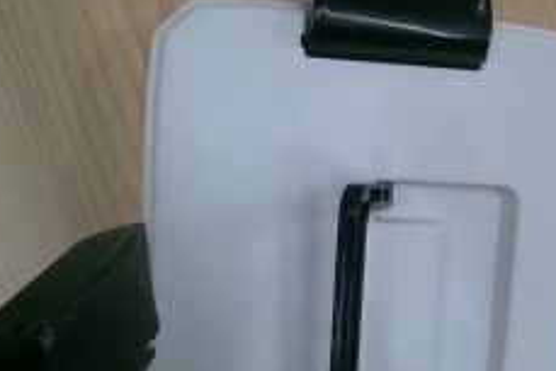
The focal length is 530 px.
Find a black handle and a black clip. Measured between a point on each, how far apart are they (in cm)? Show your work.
Black handle: pixel (365, 197), depth: about 16.4 cm
Black clip: pixel (401, 10), depth: about 18.4 cm
Offset in the image plane: about 6.8 cm
Depth offset = 18.4 - 16.4 = 2.0 cm
Distance = sqrt(offset in the image plane^2 + depth offset^2) = sqrt(6.8^2 + 2.0^2) = 7.1 cm
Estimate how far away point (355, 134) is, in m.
0.196
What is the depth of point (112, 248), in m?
0.084
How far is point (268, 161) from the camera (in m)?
0.192
